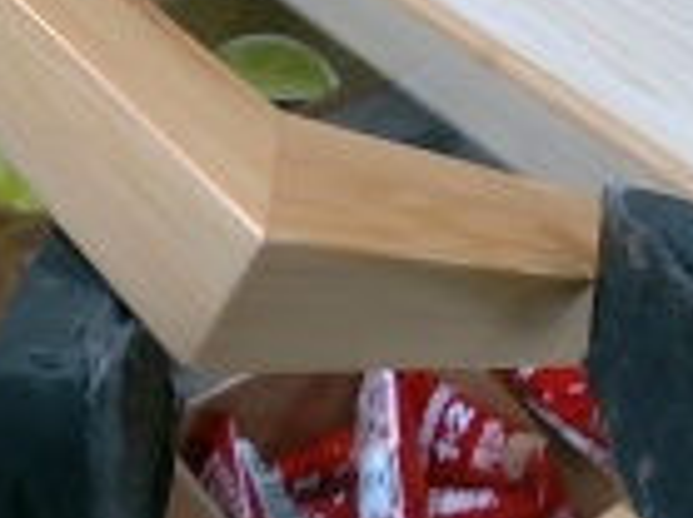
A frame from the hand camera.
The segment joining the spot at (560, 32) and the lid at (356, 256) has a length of 43.7 centimeters.
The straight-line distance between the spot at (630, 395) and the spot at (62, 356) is 4.8 centimeters.
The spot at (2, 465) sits 6.8 centimeters from the camera.
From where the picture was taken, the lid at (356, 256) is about 7.7 centimeters away.
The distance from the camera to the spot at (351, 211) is 8.1 centimeters.
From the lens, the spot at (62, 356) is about 6.8 centimeters away.
